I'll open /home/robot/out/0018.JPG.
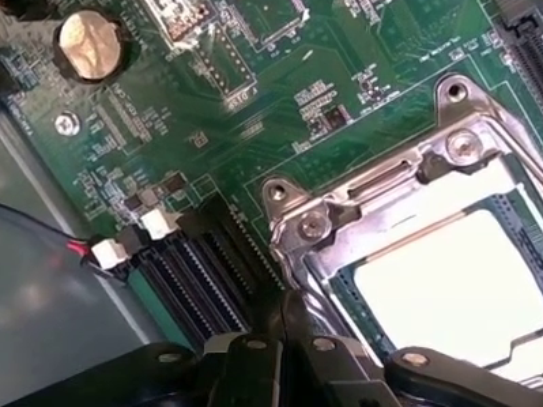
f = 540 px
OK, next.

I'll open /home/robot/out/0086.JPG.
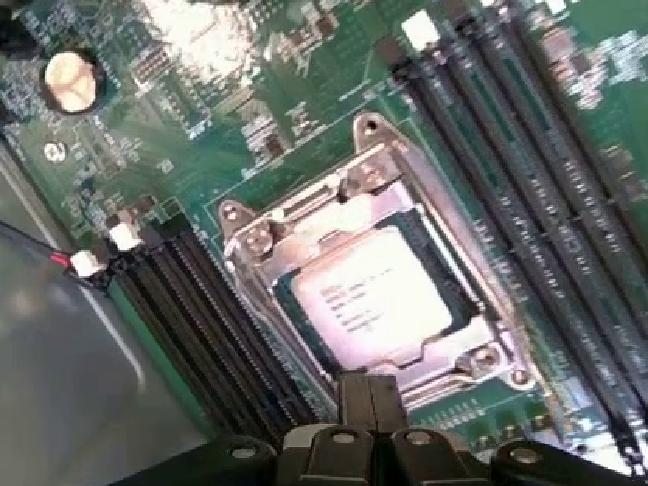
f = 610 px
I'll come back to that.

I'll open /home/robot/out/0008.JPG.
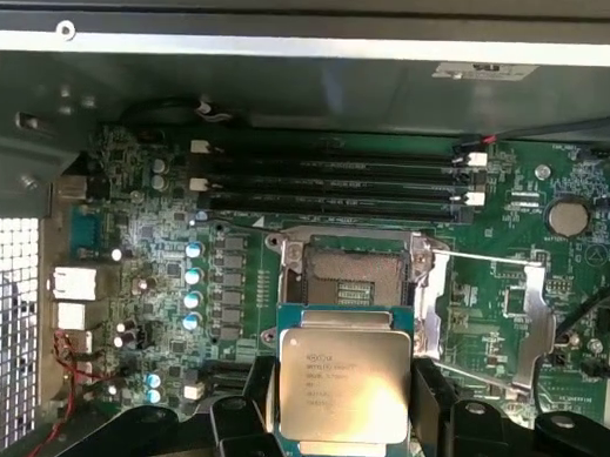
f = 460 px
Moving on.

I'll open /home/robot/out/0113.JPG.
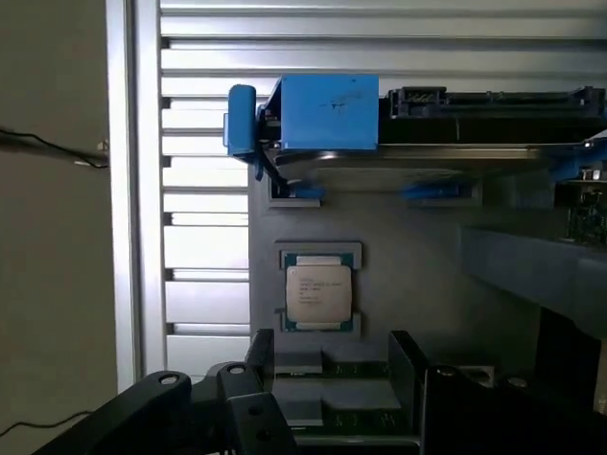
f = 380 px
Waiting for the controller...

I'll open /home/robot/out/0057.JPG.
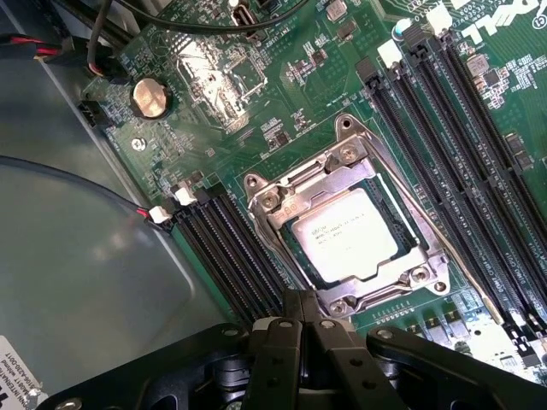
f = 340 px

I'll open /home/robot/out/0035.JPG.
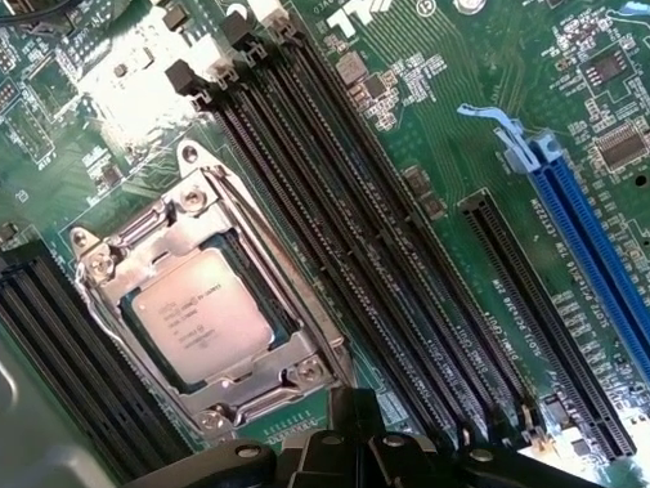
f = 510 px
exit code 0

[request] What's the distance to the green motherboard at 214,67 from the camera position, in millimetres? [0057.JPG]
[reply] Roughly 169 mm.
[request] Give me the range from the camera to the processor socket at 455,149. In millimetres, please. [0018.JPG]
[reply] I'd say 141 mm.
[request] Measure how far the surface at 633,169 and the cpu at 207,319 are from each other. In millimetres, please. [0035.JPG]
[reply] Best guess: 136 mm.
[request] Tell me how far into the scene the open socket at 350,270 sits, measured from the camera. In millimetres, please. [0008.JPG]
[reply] About 259 mm from the camera.
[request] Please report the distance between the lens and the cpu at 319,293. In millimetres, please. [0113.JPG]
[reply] 240 mm or so.
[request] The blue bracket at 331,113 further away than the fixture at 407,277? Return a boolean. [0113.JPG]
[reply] false
